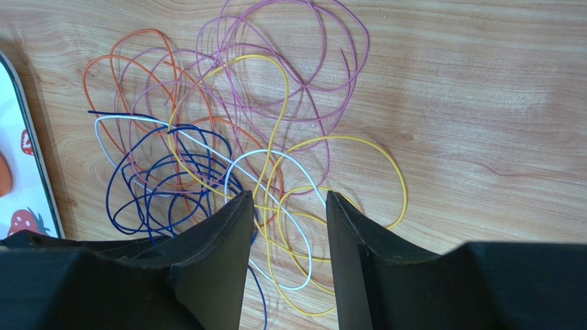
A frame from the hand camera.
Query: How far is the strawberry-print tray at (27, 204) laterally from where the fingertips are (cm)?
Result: For the strawberry-print tray at (27, 204): 33.4 centimetres left.
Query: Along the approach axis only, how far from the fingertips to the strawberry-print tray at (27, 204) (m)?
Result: 0.115 metres in the pointing direction.
